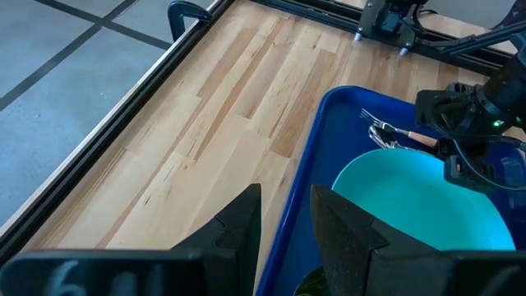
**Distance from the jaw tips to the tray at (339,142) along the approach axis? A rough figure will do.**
35 centimeters

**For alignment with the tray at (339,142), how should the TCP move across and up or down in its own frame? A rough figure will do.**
12 centimeters right, then 9 centimeters down

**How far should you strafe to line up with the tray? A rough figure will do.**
12 centimeters right

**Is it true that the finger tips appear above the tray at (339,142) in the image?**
no

